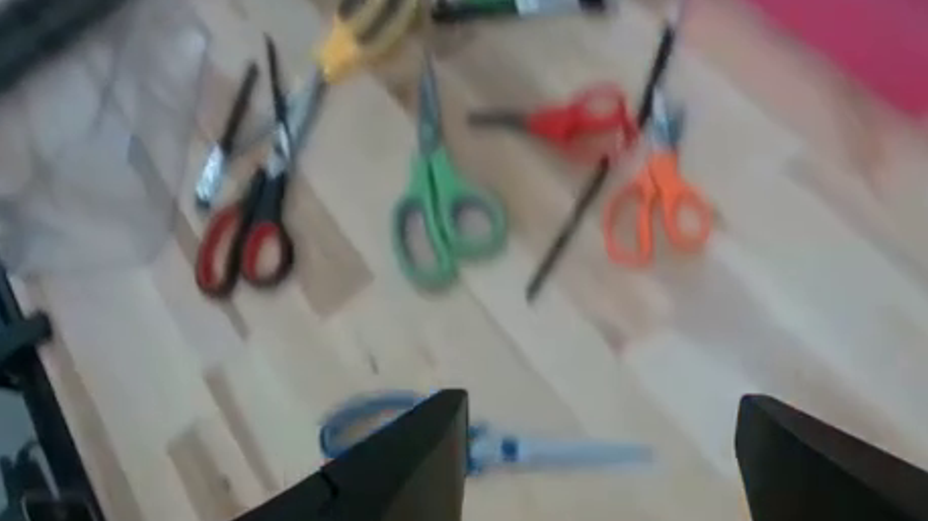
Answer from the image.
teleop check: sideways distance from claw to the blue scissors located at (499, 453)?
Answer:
left: 3.8 centimeters
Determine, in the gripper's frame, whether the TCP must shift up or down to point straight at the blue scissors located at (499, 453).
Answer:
down
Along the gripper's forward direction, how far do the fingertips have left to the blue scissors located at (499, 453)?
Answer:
23.0 centimeters
